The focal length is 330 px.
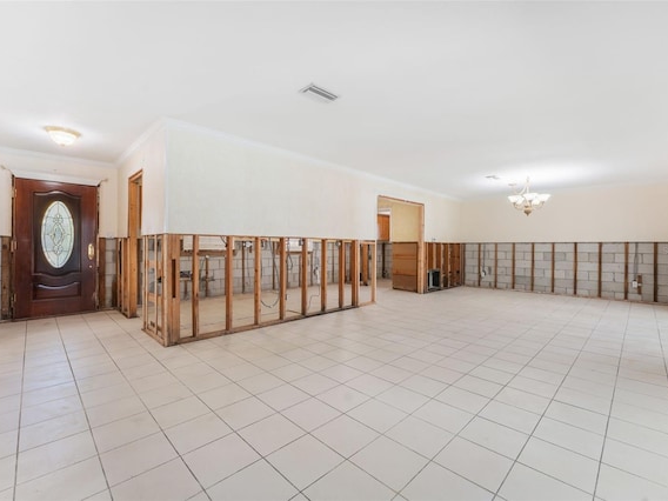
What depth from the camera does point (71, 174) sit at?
226 inches

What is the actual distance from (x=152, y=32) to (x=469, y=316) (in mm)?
6078

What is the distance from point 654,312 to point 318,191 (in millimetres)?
7160

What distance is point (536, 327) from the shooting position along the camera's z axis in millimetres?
5409

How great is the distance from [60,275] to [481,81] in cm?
693

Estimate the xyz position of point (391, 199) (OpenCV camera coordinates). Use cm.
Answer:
(139, -125, 812)

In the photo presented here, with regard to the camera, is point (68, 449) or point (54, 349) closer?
point (68, 449)

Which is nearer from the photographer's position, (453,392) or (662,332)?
(453,392)

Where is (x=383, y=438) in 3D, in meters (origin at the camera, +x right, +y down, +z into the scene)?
(0.34, 1.27, 2.24)

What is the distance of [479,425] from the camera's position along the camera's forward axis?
7.95 ft

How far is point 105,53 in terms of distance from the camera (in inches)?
105

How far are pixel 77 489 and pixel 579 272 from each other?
10.7 meters

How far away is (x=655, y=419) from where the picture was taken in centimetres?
257

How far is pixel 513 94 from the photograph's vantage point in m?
3.41

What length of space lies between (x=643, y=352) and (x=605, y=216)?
18.6ft

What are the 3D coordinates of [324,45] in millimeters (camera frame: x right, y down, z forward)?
(-79, -1594, 2563)

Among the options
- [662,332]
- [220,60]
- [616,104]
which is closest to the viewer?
[220,60]

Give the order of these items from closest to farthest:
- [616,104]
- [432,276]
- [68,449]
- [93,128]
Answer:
[68,449], [616,104], [93,128], [432,276]

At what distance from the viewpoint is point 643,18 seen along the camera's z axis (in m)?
2.28

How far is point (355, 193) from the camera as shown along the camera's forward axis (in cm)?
685

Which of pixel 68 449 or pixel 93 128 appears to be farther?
pixel 93 128

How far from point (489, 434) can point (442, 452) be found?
45 cm

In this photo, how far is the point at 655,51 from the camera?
2648 millimetres
